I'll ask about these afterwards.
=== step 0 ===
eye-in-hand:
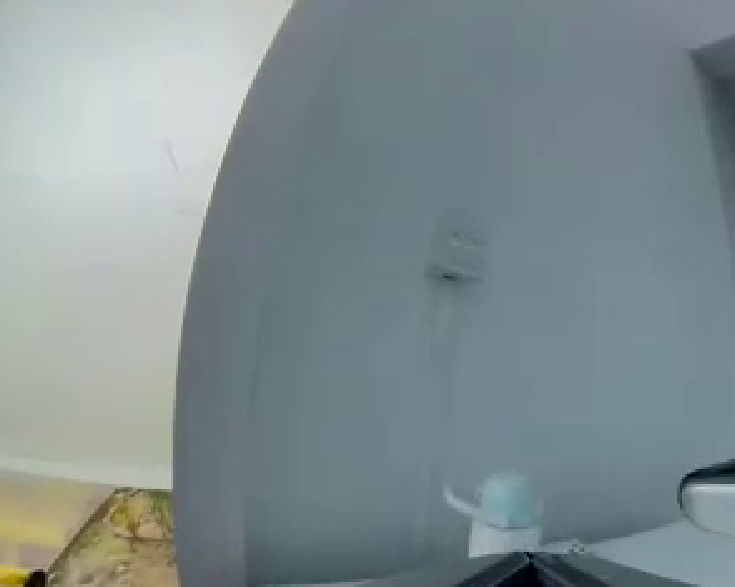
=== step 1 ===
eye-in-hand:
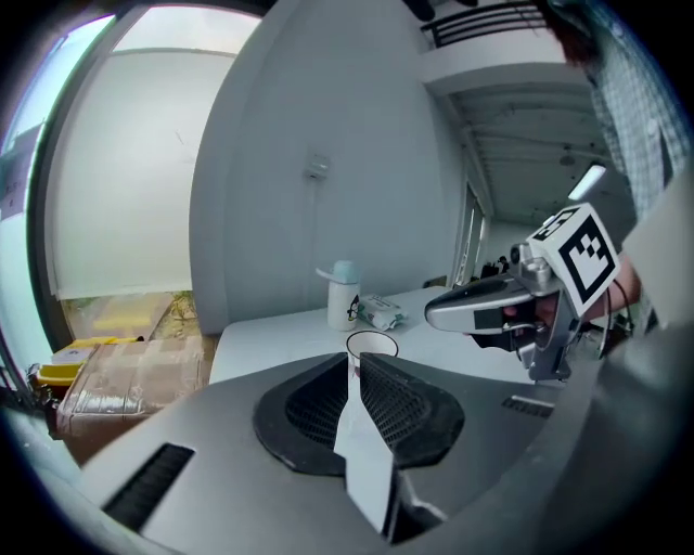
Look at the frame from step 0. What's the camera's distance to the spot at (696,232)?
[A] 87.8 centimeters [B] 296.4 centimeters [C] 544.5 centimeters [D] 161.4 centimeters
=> A
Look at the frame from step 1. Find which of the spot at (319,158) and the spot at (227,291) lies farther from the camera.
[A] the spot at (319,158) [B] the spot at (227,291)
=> A
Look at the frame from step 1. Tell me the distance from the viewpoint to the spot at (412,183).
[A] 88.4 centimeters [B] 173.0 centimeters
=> A
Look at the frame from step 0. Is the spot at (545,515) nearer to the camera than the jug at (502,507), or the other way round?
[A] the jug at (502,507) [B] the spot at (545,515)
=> A
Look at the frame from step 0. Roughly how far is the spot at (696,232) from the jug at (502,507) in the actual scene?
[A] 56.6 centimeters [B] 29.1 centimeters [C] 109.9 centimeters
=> C
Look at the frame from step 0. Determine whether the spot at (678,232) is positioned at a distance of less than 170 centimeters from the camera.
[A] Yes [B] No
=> A
